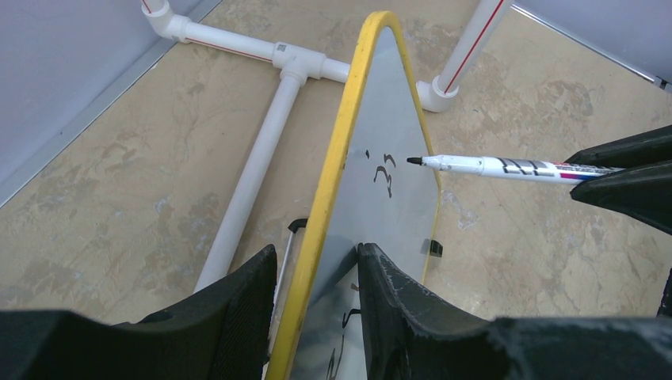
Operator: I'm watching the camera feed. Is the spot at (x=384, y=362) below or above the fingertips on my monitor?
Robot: below
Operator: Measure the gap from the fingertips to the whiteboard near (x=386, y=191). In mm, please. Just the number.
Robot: 49
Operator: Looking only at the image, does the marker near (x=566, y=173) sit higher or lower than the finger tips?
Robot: higher
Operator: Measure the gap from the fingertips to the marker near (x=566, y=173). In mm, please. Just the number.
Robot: 120
